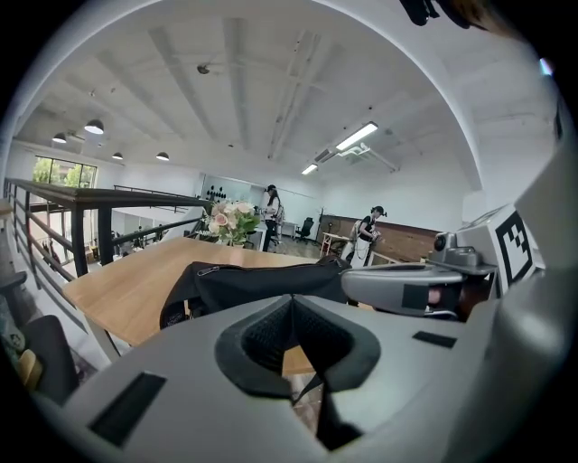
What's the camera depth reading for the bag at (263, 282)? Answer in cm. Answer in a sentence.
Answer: Its depth is about 24 cm.
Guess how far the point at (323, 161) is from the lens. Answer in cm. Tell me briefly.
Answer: Estimated at 359 cm.
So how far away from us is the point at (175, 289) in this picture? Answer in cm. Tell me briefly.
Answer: Around 15 cm.
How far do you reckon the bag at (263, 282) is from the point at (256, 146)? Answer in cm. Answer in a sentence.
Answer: They're about 574 cm apart.
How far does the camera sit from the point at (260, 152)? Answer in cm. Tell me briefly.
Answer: Depth: 514 cm.
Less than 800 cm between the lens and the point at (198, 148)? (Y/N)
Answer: Y
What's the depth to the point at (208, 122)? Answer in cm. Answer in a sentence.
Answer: The point at (208, 122) sits about 334 cm away.
